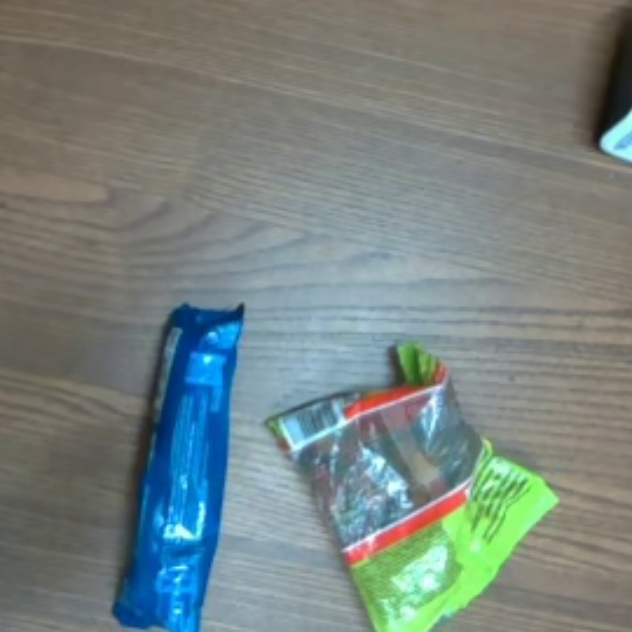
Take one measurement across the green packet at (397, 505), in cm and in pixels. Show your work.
Actual size ~ 11.0 cm
Endpoints: (337, 539), (492, 453)
Size in pixels = sqrt((492 - 337)**2 + (539 - 453)**2) = 177 px
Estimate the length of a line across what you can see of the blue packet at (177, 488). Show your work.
Actual size ~ 17.3 cm
Endpoints: (158, 623), (203, 310)
Size in pixels = sqrt((203 - 158)**2 + (623 - 310)**2) = 316 px
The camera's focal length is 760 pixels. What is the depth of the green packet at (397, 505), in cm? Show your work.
Depth = focal length * actual size / size in pixels = 760 * 11.0 / 177 = 47.2 cm
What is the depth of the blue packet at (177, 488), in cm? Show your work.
Depth = focal length * actual size / size in pixels = 760 * 17.3 / 316 = 41.6 cm
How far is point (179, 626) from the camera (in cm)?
41.2
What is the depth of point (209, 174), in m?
0.497
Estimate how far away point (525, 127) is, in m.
0.533
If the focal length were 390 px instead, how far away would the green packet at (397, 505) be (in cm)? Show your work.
Depth = focal length * actual size / size in pixels = 390 * 11.0 / 177 = 24.2 cm
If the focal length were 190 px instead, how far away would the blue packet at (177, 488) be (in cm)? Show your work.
Depth = focal length * actual size / size in pixels = 190 * 17.3 / 316 = 10.4 cm
